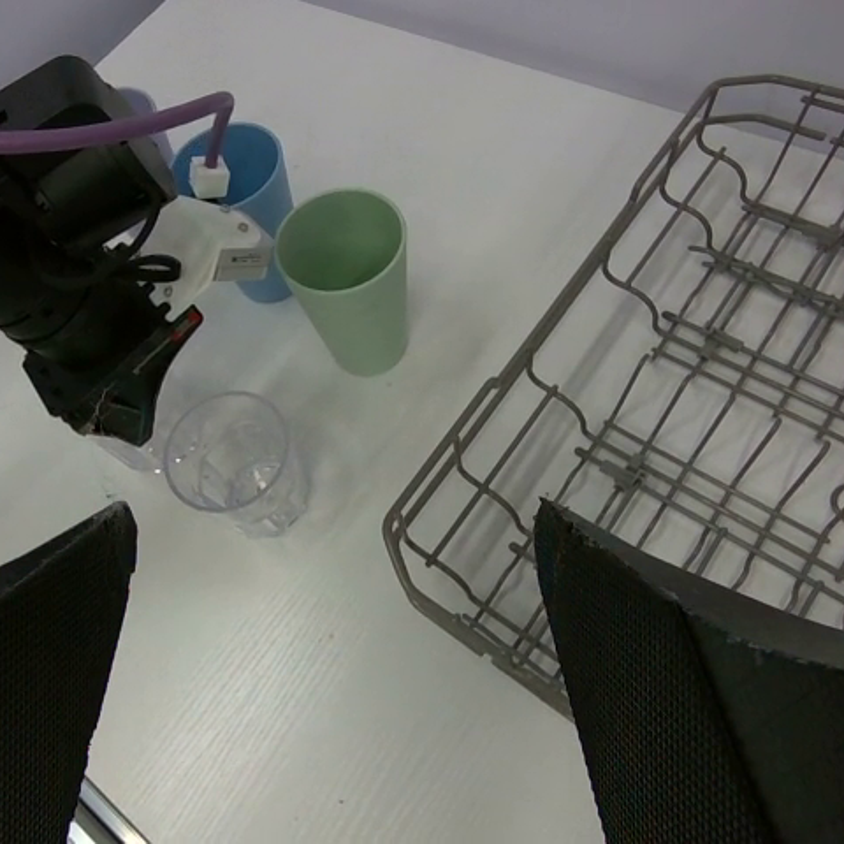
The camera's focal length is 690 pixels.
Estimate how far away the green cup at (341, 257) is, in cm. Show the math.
Real size ≈ 13.0 cm
Endpoints: (340, 190), (343, 368)
Apparent size = sqrt((343 - 340)^2 + (368 - 190)^2) = 178 px
Depth = focal length * real size / apparent size = 690 * 13.0 / 178 = 50.4 cm
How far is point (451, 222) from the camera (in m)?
0.59
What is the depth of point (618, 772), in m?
0.10
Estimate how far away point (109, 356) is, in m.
0.37
